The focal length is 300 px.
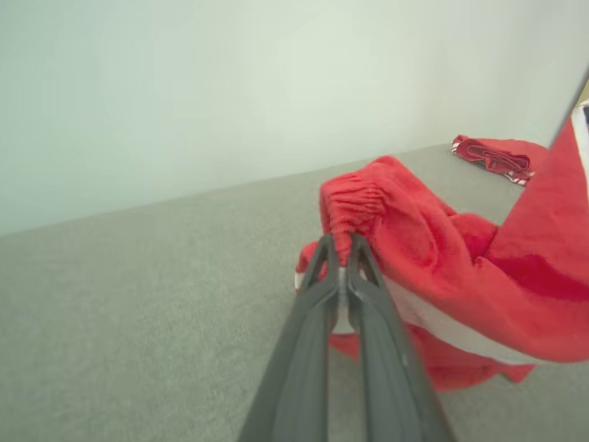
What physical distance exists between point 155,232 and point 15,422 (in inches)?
7.54

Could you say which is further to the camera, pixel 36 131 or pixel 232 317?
pixel 36 131

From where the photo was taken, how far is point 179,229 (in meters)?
0.341

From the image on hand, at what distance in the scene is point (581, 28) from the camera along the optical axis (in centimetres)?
85.8

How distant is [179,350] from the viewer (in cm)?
22.0

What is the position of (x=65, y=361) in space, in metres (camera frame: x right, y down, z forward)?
(-0.161, 0.099, 0.217)

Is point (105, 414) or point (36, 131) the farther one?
point (36, 131)

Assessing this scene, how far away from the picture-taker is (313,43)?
0.553 m

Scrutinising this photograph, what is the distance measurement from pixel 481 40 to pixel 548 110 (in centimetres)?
55.0

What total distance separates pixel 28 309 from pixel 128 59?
1.206 ft

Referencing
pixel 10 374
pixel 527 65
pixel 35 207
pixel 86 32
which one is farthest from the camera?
pixel 527 65

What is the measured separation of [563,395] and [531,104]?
1.110 metres

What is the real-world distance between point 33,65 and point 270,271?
431mm

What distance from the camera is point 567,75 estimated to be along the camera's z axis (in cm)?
94.5

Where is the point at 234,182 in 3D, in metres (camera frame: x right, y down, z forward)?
(-0.119, -0.077, 0.619)

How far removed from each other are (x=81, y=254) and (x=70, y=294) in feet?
0.189

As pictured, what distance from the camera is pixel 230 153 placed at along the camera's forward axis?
58.9 centimetres

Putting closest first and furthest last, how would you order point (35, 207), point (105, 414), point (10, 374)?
point (105, 414)
point (10, 374)
point (35, 207)

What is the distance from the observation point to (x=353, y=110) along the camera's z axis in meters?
0.659

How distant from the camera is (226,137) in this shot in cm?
57.3

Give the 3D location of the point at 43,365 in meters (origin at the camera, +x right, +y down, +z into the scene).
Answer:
(-0.175, 0.101, 0.215)

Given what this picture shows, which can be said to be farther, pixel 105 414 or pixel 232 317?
pixel 232 317

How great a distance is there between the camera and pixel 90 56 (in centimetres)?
43.8
